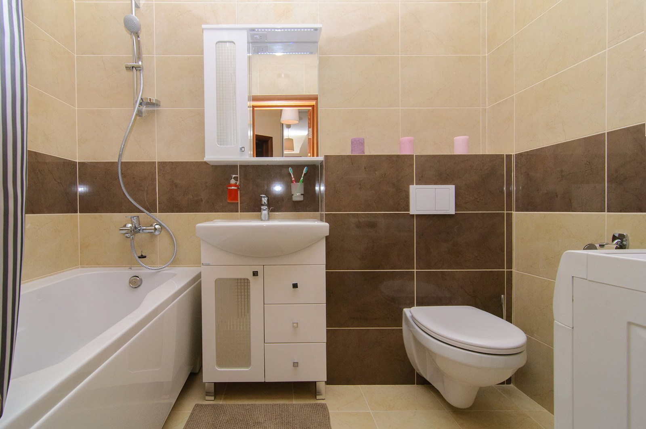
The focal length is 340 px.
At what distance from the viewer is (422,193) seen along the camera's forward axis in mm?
1691

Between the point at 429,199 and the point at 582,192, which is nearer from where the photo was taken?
the point at 582,192

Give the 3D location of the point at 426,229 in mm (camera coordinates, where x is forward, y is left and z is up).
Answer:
(1712, -515, -72)

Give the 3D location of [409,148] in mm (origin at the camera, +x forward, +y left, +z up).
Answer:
(1764, -442, 339)

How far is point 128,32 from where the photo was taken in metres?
1.85

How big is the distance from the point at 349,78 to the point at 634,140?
131 centimetres

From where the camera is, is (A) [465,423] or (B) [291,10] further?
(B) [291,10]

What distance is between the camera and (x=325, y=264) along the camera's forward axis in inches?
62.8

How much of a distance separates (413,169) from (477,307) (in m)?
0.76

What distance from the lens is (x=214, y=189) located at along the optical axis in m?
1.95

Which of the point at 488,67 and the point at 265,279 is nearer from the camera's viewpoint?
the point at 265,279

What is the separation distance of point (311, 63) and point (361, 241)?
1.04 metres

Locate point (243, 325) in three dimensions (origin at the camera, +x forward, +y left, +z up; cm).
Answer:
(158, 37, -51)

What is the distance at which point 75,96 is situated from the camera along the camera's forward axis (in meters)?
1.90

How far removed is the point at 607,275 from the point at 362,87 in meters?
1.63

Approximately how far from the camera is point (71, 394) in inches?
28.3

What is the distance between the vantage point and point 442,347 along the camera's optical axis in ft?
4.24

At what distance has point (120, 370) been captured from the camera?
925 millimetres

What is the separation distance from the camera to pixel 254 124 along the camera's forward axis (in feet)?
6.29

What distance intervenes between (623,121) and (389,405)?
1.43m

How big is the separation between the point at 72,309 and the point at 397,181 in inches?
65.7
